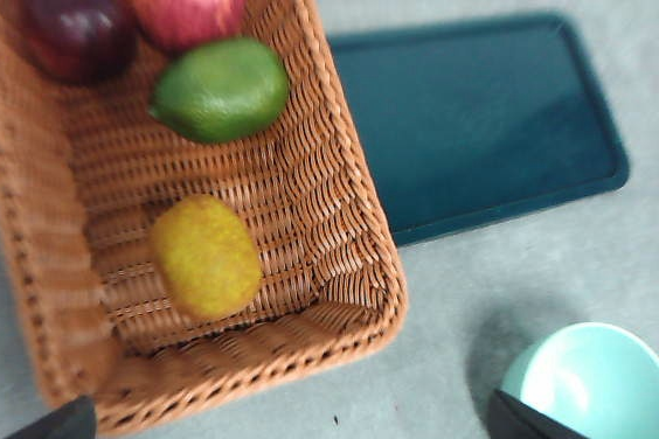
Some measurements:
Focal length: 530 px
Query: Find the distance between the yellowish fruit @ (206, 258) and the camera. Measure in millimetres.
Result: About 279 millimetres.
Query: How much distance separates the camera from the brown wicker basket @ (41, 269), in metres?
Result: About 0.258 metres.
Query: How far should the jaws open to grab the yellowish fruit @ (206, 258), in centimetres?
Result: About 5.3 centimetres.
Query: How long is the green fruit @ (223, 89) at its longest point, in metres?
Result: About 0.082 metres.
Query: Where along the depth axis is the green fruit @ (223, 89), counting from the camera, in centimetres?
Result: About 30.1 centimetres.
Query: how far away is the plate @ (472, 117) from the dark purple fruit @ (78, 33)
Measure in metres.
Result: About 0.284 metres.
